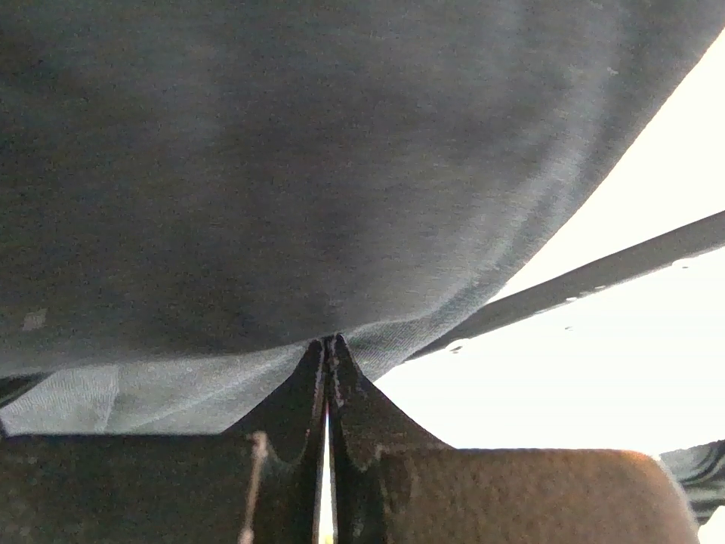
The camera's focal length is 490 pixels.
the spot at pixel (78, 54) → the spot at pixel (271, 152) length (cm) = 3.8
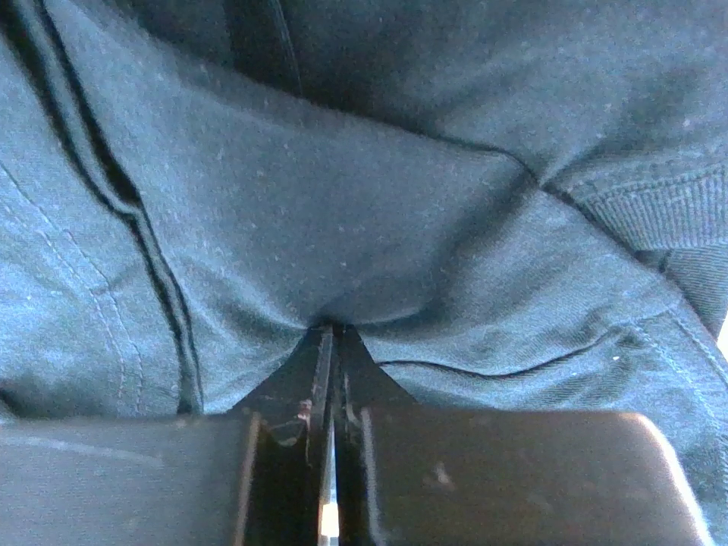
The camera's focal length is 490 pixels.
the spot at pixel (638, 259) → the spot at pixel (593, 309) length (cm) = 1.5
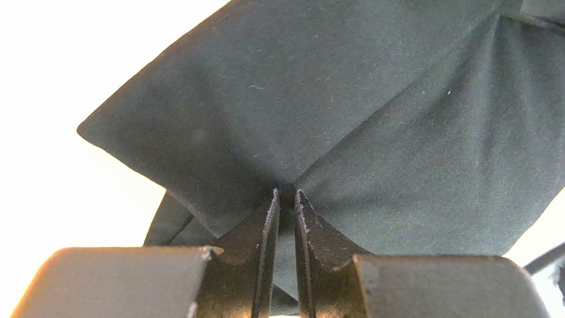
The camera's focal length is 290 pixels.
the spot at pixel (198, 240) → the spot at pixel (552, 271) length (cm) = 36.5
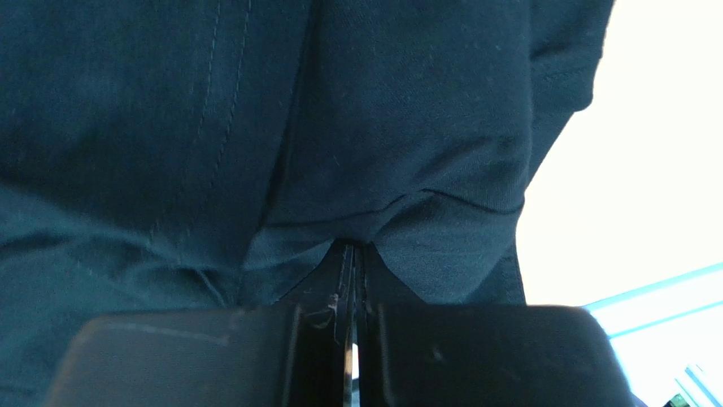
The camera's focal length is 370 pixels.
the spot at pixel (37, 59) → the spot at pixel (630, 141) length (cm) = 23.8
